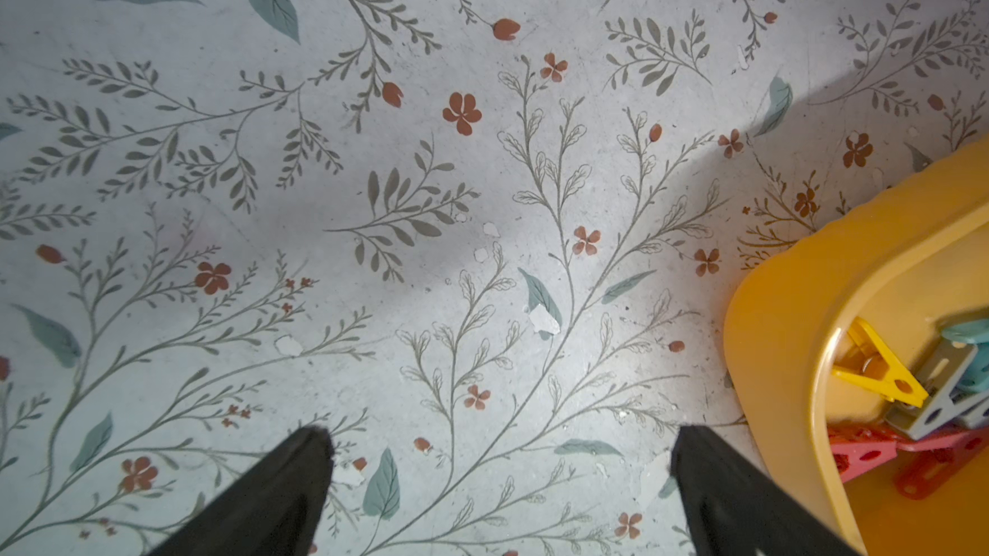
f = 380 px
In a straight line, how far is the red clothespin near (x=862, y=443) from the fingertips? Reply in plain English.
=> Something like 0.192 m.
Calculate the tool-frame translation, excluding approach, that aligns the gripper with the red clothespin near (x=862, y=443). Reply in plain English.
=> Move the gripper 0.165 m right and 0.078 m down.
